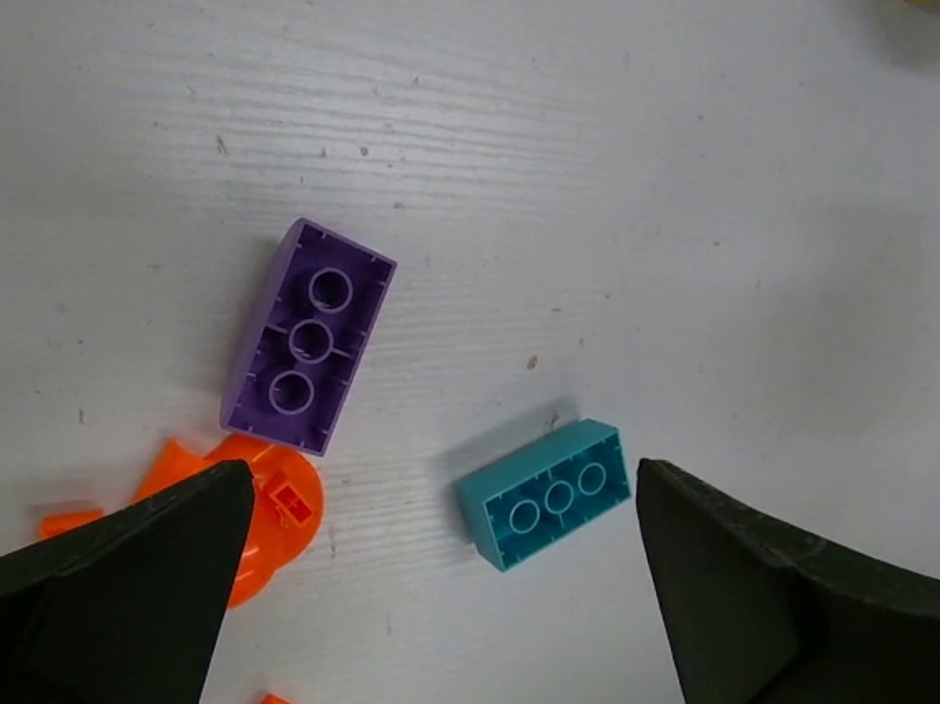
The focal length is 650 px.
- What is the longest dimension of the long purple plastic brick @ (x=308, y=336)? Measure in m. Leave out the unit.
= 0.063
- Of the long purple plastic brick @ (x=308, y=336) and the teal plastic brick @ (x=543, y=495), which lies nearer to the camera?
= long purple plastic brick
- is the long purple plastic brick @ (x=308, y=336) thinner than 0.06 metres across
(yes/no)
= Yes
